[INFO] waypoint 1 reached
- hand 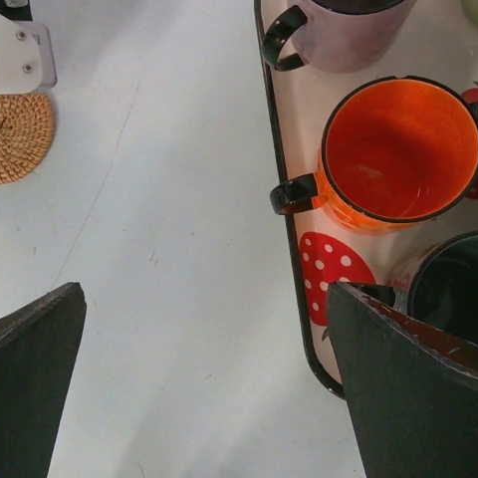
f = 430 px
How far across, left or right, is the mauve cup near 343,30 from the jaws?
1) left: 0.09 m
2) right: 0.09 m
2
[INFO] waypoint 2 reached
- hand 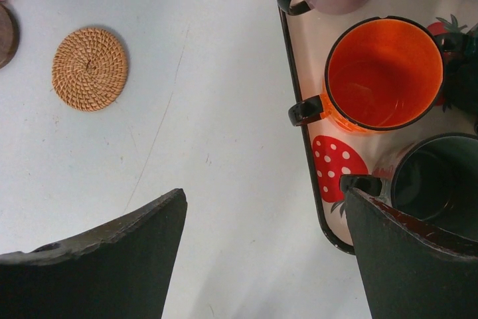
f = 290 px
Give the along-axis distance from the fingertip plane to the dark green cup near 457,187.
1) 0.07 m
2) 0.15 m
1
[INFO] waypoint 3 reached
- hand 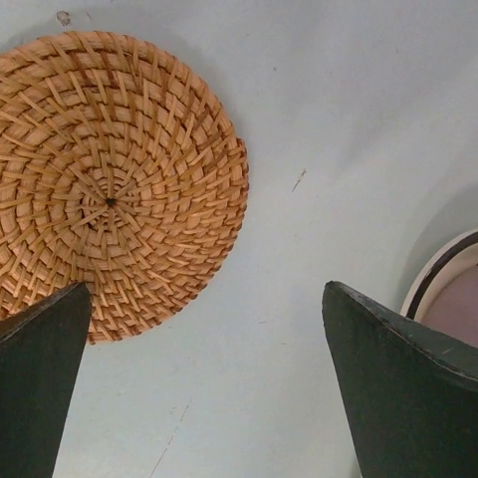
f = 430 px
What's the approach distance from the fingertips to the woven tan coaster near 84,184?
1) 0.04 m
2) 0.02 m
2
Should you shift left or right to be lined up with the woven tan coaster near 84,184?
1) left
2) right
1
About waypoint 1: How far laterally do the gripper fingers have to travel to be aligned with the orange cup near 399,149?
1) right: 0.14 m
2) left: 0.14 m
1
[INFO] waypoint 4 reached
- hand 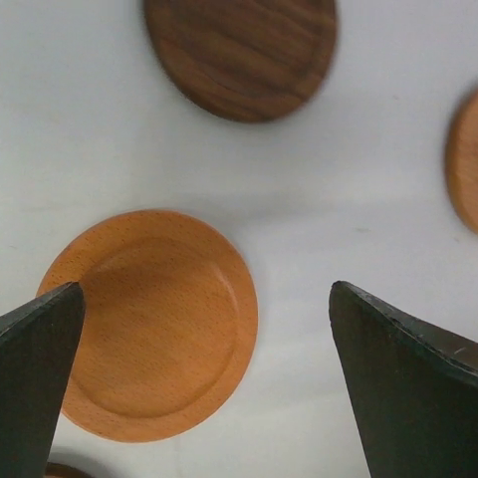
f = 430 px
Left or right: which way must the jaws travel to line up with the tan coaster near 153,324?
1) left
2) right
1
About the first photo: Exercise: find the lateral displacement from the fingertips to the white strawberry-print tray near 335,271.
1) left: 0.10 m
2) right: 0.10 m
2
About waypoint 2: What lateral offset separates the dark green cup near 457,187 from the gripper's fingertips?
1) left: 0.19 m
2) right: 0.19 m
2
